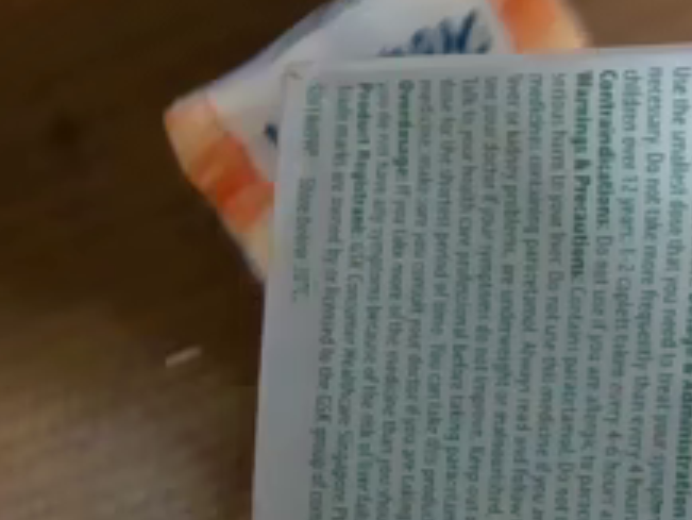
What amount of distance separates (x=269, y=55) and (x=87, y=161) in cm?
3.8

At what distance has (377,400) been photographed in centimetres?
8.3

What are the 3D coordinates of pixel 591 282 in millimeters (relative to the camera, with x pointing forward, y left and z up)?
(79, -19, -2)

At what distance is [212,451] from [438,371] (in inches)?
3.37

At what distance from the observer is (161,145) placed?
0.156 meters

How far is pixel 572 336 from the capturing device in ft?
0.261

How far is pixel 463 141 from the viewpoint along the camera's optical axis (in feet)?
0.273

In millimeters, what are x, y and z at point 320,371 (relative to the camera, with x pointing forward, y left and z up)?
(85, 2, -9)

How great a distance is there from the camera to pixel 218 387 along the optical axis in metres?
0.160

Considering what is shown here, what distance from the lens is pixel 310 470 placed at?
3.31 inches

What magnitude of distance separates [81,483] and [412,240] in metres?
0.095

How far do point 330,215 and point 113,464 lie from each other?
8.8 centimetres

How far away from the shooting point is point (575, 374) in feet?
0.260

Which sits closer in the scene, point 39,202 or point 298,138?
point 298,138

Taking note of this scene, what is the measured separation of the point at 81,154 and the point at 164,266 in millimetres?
19

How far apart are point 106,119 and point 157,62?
1.1 cm

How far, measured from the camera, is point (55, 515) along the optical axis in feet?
0.525

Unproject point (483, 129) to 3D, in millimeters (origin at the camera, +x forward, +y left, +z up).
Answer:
(83, -11, 10)

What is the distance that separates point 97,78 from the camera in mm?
155
